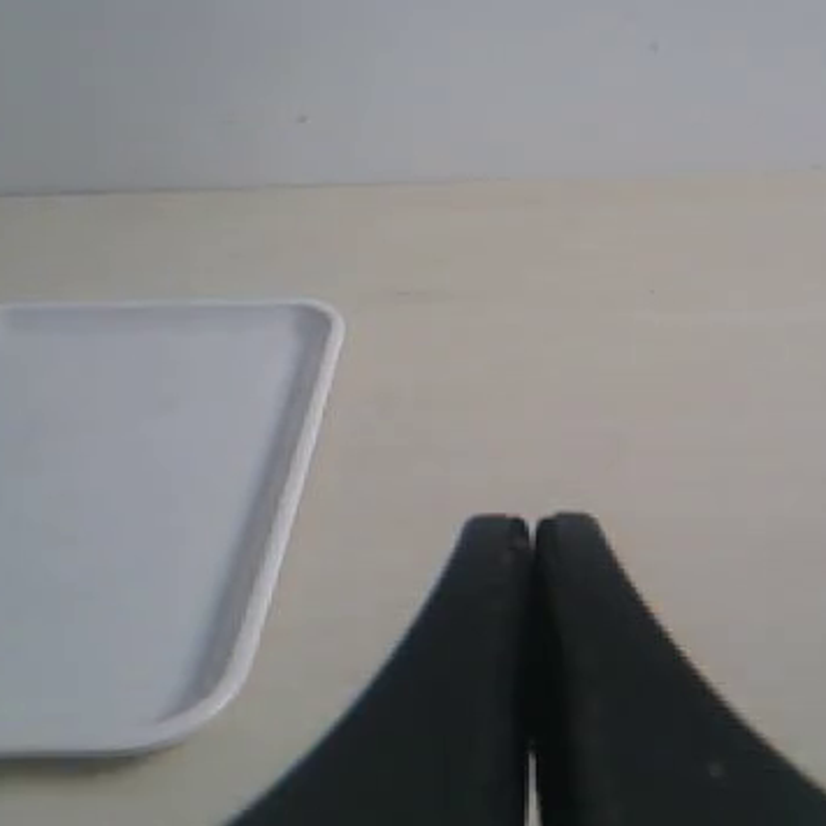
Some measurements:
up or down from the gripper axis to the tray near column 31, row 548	down
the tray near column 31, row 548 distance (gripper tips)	353 mm
